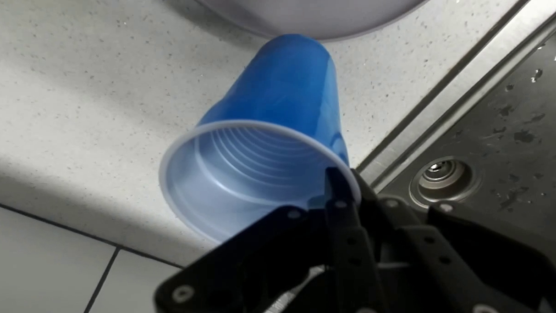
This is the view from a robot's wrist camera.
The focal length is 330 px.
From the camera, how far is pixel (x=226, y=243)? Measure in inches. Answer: Around 4.1in.
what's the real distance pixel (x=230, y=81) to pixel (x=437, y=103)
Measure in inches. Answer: Around 7.8in.
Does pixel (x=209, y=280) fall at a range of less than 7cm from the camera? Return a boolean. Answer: False
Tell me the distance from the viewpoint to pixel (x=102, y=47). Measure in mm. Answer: Around 296mm.
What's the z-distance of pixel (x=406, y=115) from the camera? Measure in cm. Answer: Around 32.7cm.
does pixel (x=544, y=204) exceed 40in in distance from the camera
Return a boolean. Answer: False
